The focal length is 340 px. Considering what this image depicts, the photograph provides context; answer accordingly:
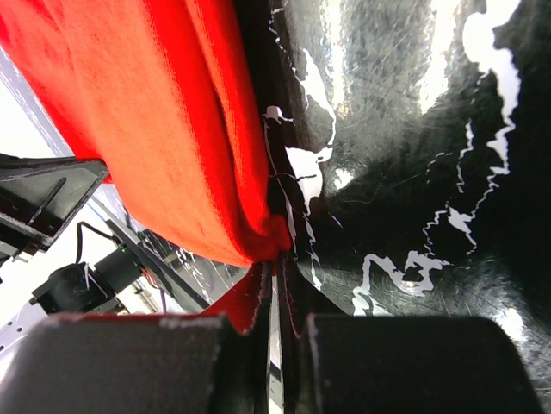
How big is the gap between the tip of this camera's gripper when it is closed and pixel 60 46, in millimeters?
152

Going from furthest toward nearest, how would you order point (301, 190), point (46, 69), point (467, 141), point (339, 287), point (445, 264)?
point (46, 69) → point (339, 287) → point (301, 190) → point (445, 264) → point (467, 141)

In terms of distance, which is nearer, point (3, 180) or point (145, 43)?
point (145, 43)

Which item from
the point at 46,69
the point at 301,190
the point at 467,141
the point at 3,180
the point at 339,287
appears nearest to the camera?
the point at 467,141

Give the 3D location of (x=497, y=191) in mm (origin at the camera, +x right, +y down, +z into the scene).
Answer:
(41, -4, 63)

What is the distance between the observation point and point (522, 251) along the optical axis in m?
0.067

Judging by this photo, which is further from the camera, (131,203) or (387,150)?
(131,203)

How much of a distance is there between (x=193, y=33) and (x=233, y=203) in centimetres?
5.2

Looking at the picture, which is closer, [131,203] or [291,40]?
[291,40]

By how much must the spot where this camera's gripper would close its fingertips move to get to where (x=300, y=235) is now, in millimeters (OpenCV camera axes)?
(10, -10, -20)

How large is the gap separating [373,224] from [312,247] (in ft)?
0.121

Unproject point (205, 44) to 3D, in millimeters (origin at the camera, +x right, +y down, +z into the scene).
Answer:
(-19, -42, 85)

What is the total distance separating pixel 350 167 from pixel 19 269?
0.942 m

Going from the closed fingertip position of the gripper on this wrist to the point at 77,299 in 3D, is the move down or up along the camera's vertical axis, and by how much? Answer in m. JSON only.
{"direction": "down", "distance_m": 0.112}

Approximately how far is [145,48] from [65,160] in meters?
0.235

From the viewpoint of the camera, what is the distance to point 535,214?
0.199ft

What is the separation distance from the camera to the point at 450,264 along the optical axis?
0.083 m

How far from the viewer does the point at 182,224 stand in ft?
0.530

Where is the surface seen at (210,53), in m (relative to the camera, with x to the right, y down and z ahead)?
(-0.018, -0.040, 0.086)

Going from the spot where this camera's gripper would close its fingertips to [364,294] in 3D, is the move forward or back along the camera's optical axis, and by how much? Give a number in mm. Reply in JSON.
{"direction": "back", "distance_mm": 28}

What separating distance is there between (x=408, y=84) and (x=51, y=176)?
0.962 feet

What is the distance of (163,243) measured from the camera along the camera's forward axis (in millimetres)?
361

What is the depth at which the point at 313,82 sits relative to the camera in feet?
0.263

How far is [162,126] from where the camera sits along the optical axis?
0.121 m

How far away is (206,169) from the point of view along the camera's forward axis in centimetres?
10.6

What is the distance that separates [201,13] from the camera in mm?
79
